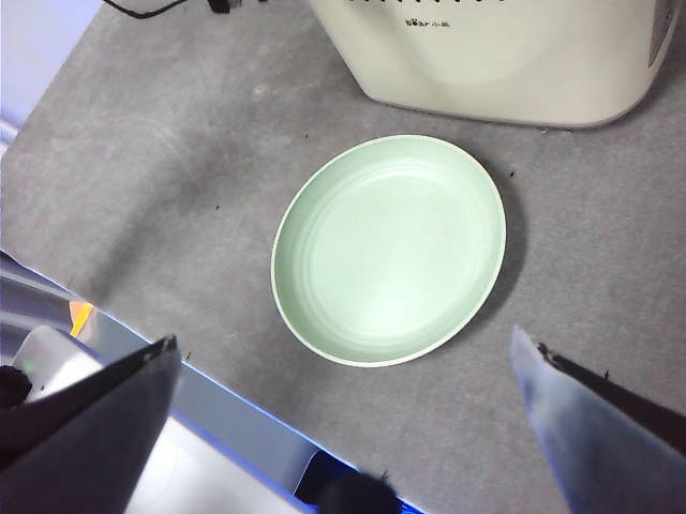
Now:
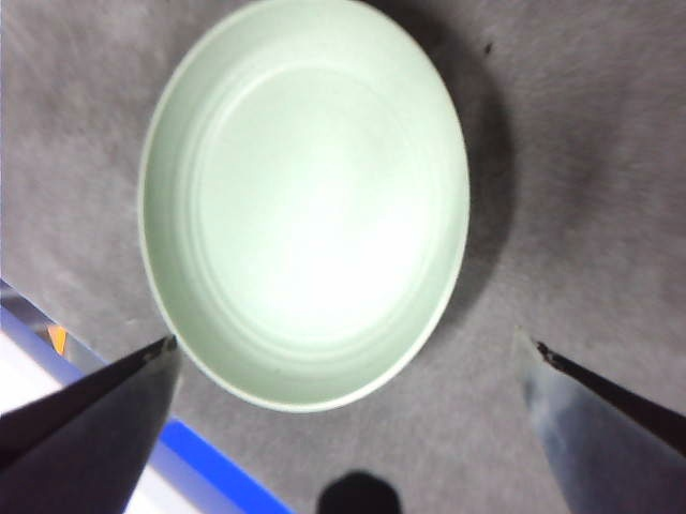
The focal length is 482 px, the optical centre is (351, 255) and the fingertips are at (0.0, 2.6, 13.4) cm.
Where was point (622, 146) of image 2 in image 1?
[585, 221]
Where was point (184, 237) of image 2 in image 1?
[300, 271]
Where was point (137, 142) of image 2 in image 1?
[267, 214]
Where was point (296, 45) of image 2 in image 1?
[397, 164]
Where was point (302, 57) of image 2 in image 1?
[400, 170]
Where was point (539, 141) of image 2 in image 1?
[540, 219]
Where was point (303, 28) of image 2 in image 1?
[405, 155]
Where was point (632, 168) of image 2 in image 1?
[591, 232]
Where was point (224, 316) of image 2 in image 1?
[318, 320]
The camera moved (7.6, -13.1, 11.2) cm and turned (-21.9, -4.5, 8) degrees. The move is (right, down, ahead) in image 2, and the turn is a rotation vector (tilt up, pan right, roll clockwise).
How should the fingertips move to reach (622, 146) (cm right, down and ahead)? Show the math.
In image 1: (585, 221)
Lens distortion: small
With the camera's turn undone = (585, 221) rotated by (21.9, 4.5, -8) degrees = (645, -29)
Parallax in y = -29 - 146 = -175 px
Pixels from centre = -29 - 255 = -284 px
Depth = (focal length * move down - pixels from centre * move ahead) / parallax = (482 * (-13.1) - (-284) * 11.2) / (-175) = (-6314.2 - (-3180.8)) / (-175) = -3133.4 / (-175) = 17.9 cm
Right of the camera = (x - centre x) * depth / focal length = (622 - 351) * 17.9 / 482 = 10.1 cm
Down from the camera = (y - centre y) * depth / focal length = (146 - 255) * 17.9 / 482 = -4.0 cm
Offset = (right, down, depth) - fingertips = (10.1, -4.0, 17.9) - (0.0, 2.6, 13.4) = (10.1, -6.6, 4.5) cm
If I closed now, would that point be between the fingertips? no
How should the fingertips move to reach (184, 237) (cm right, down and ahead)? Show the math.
In image 1: (300, 271)
Lens distortion: small
With the camera's turn undone = (300, 271) rotated by (21.9, 4.5, -8) degrees = (326, 85)
Parallax in y = 85 - 237 = -152 px
Pixels from centre = 85 - 255 = -170 px
Depth = (focal length * move down - pixels from centre * move ahead) / parallax = (482 * (-13.1) - (-170) * 11.2) / (-152) = (-6314.2 - (-1904)) / (-152) = -4410.2 / (-152) = 29.0 cm
Right of the camera = (x - centre x) * depth / focal length = (184 - 351) * 29.0 / 482 = -10.0 cm
Down from the camera = (y - centre y) * depth / focal length = (237 - 255) * 29.0 / 482 = -1.1 cm
Offset = (right, down, depth) - fingertips = (-10.0, -1.1, 29.0) - (0.0, 2.6, 13.4) = (-10.0, -3.7, 15.6) cm
If I closed now, would that point be between the fingertips? no
